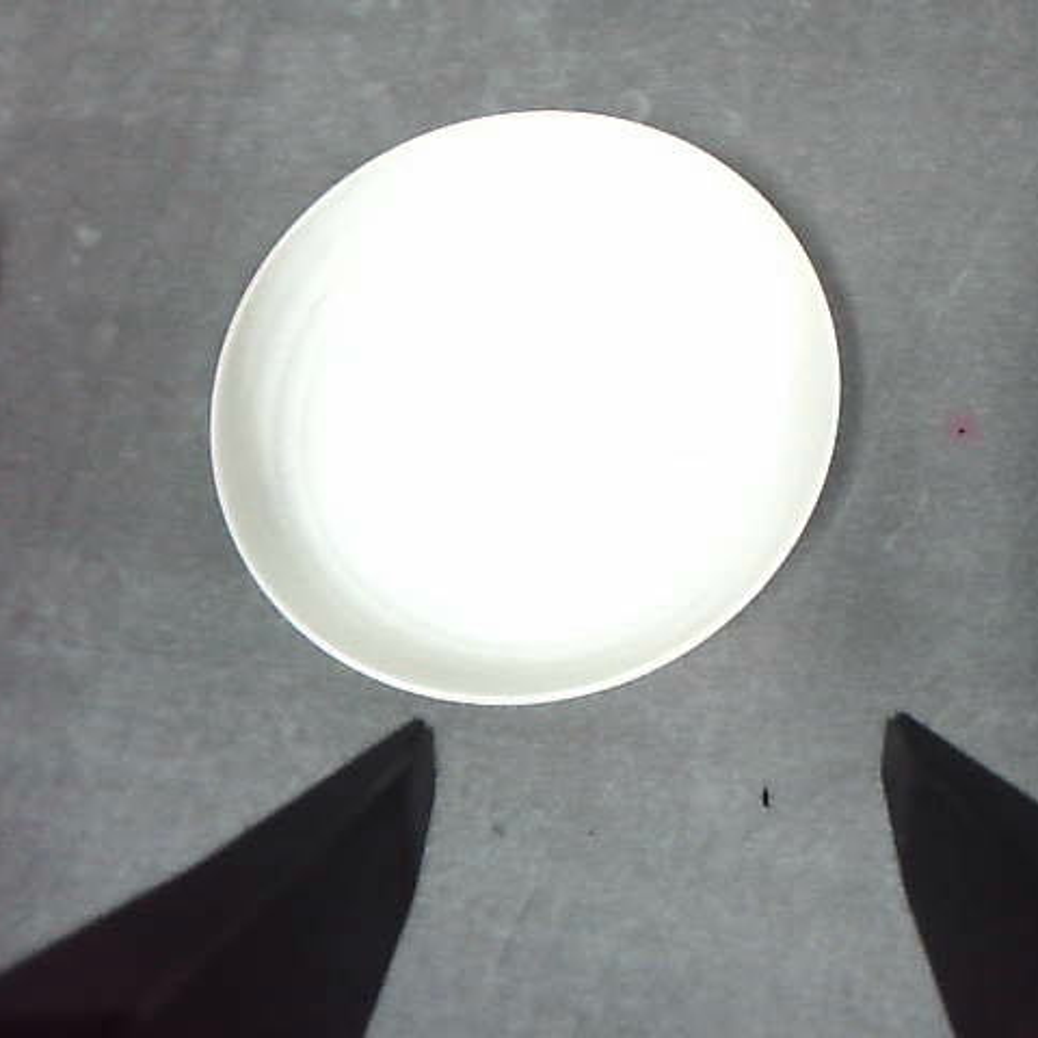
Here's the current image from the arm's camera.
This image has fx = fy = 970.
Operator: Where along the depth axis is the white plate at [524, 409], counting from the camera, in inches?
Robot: 13.1 in
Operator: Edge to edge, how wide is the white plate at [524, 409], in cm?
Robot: 20.0 cm
